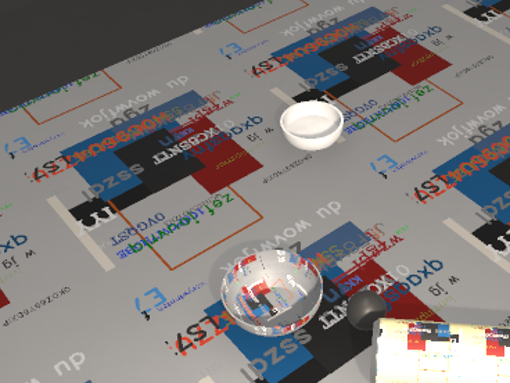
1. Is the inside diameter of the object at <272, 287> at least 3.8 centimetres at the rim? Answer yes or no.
yes
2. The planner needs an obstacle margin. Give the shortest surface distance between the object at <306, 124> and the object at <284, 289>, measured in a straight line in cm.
roughly 16.2 centimetres
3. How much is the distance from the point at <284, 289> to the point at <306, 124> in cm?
roughly 22.5 centimetres
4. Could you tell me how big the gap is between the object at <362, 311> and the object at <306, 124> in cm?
roughly 20.3 centimetres
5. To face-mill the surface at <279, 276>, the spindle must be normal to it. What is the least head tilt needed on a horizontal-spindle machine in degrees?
roughly 44 deg
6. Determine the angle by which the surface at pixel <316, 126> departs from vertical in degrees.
roughly 90 deg
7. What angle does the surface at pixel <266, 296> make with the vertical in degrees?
roughly 89 deg
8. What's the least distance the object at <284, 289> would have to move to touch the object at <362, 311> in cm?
roughly 2.1 centimetres
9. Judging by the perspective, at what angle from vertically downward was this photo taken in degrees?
roughly 47 deg
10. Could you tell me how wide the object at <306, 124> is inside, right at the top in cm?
roughly 6.0 centimetres
